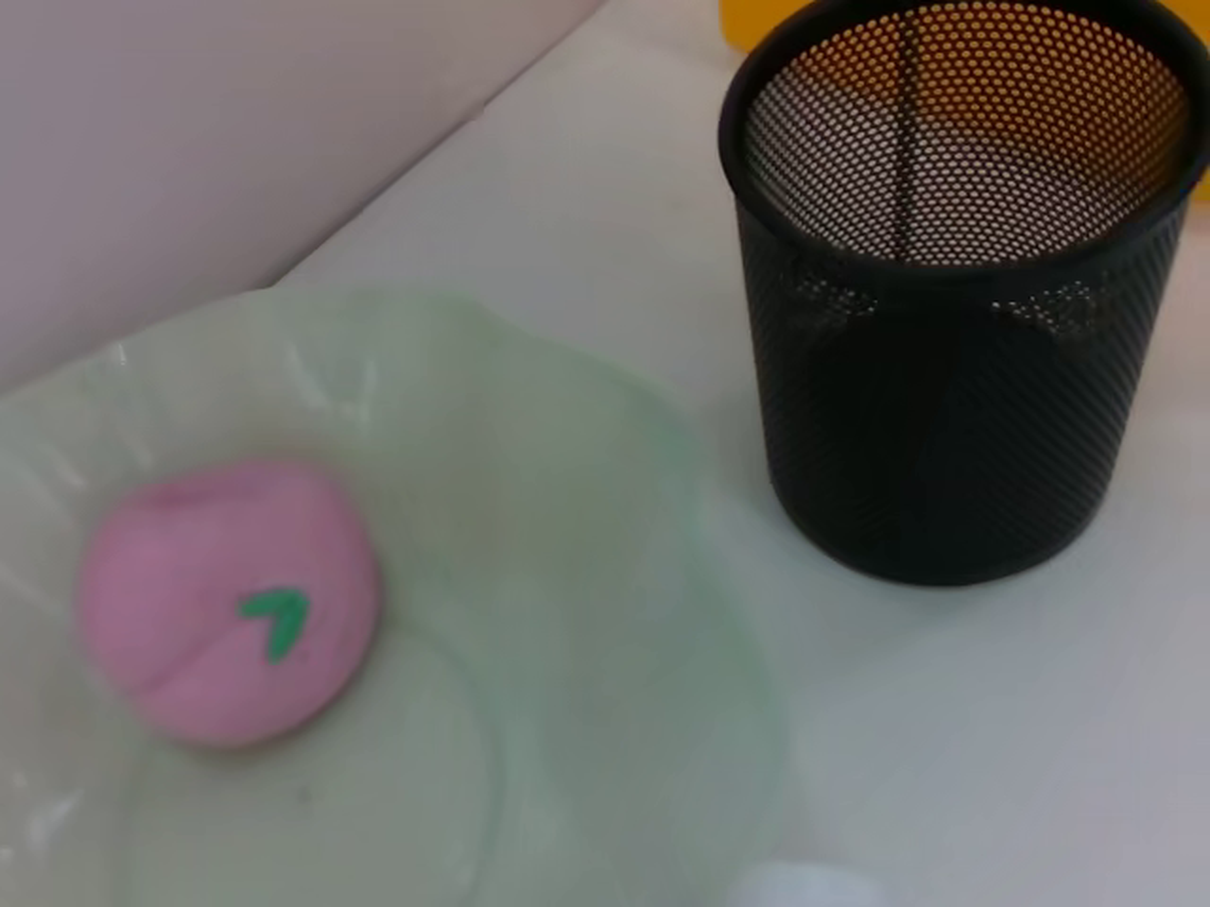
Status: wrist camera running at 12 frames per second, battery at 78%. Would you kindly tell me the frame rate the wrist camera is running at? The wrist camera is running at 12 frames per second.
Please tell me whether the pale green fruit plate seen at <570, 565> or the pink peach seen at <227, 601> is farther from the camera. The pale green fruit plate
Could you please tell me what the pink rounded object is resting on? A pale green translucent dish
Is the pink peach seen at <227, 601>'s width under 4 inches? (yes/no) Yes
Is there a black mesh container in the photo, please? Yes, there is.
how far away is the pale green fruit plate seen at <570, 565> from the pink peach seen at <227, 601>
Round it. 3 inches
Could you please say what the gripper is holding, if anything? Nothing that can be seen
